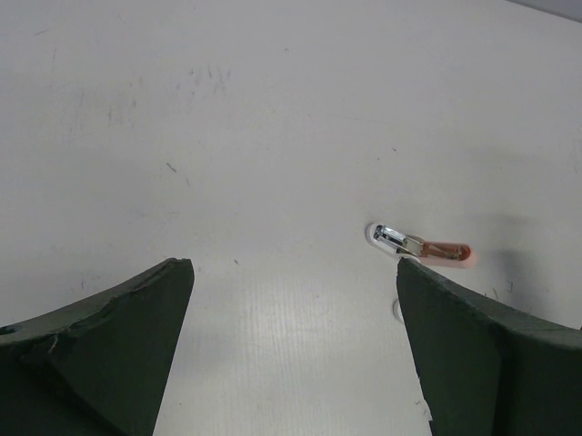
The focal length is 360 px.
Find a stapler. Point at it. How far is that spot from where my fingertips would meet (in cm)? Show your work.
Where the fingertips would meet: at (291, 264), depth ≈ 14.9 cm
Stapler: at (420, 245), depth ≈ 38.9 cm
Ahead = object depth − fingertip depth = 38.9 − 14.9 = 24.0 cm
Right of the fingertips ≈ 14.1 cm
Down from the fingertips ≈ 0.8 cm
Distance = √(ahead² + right² + down²) = √(24.0² + 14.1² + 0.8²) = 27.8 cm
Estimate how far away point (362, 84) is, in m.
0.442
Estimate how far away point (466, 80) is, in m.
0.502
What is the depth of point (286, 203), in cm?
37.5
